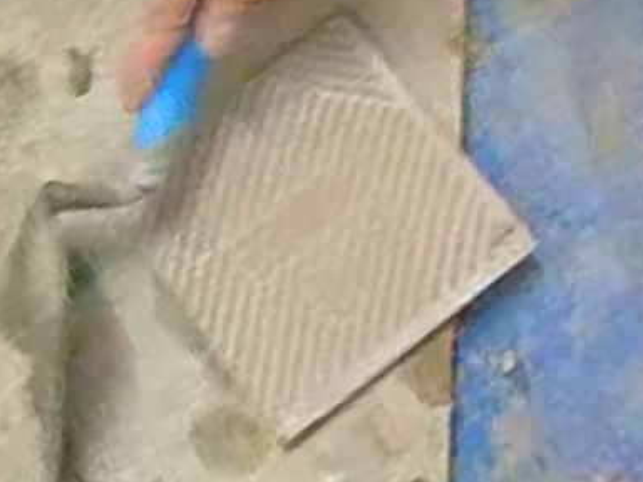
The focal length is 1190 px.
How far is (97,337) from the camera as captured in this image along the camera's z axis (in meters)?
0.565

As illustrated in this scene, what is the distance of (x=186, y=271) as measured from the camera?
1.837ft

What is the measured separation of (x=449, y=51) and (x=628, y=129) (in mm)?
96

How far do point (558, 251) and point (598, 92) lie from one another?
8.3 cm

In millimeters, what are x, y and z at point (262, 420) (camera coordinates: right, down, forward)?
(-27, 80, 544)

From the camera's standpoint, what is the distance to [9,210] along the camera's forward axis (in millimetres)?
573

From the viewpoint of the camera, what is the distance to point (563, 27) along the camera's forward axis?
0.595 metres

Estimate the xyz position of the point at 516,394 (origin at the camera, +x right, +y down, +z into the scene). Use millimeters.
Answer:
(93, 72, 573)

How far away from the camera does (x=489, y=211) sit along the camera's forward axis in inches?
21.91

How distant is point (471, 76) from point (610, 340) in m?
0.146

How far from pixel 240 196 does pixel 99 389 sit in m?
0.110

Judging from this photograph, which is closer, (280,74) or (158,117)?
(158,117)

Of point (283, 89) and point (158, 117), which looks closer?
point (158, 117)

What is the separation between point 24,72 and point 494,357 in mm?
272

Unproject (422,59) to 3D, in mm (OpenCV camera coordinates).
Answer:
(51, -91, 585)

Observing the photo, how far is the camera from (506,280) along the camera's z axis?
0.571m

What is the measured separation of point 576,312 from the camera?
0.572 metres

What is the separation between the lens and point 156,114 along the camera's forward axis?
0.515 m

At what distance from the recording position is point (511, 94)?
0.590 metres

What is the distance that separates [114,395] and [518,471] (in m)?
0.192
